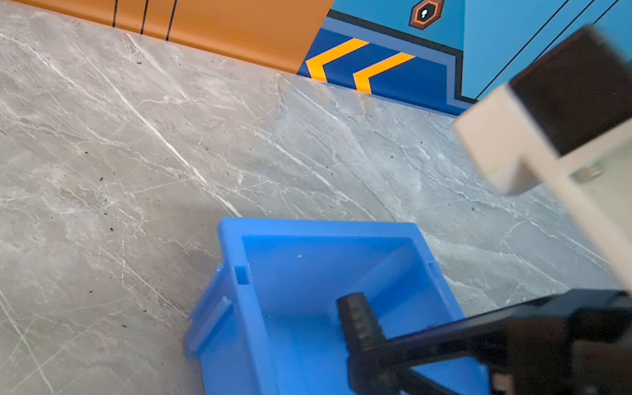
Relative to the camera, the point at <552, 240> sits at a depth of 0.65 m.
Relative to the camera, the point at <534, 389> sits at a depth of 0.14 m.
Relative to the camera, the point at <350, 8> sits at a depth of 0.60 m.
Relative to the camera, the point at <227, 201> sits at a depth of 0.39 m.
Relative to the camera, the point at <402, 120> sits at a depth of 0.66 m.
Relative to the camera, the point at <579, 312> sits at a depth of 0.16 m.
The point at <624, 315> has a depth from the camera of 0.15 m.
